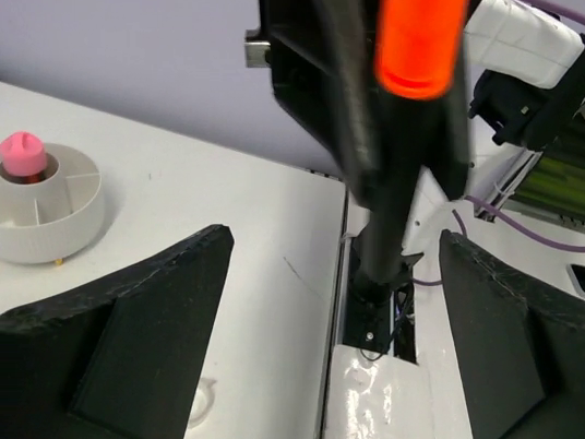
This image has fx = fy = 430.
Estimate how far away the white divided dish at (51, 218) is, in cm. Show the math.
Physical size ≈ 15.2 cm
Edges: (52, 144), (52, 261)
Size in the image = 261 − 144 = 117 px
Distance from the camera = focal length × physical size ÷ size in the image = 430 × 15.2 ÷ 117 = 55.9 cm
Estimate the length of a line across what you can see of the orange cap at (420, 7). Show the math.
Physical size ≈ 1.6 cm
Edges: (382, 2), (464, 14)
Size in the image = √((464 − 382)² + (14 − 2)²) = 83 px
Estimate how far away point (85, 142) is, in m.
0.716
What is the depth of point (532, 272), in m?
0.836
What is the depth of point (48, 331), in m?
0.062
